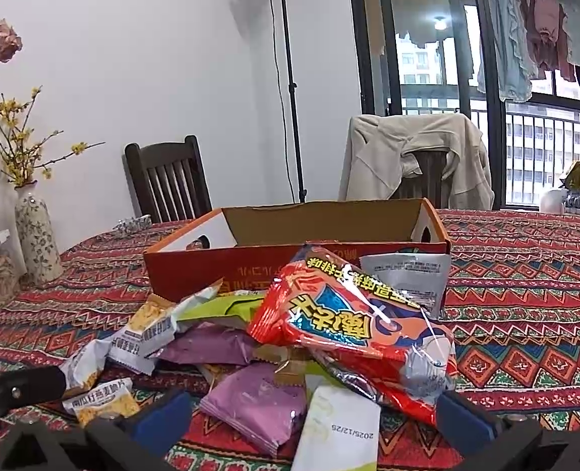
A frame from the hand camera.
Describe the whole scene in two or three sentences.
A table with a patterned red cloth holds a pile of packaged snacks in front of an open box. A vase with yellow flowers stands on the left, and two dark chairs are behind the table, one with a light garment draped over it. Clothes hang near a window in the background, and parts of a gripper show at the bottom of the view.
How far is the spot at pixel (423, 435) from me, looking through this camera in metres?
Approximately 0.19 m.
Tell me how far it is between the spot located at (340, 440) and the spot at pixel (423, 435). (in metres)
Approximately 0.06 m.
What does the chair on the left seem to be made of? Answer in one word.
Wood
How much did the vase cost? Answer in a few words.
Can't tell from the photo.
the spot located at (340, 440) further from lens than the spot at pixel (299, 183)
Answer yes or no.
No.
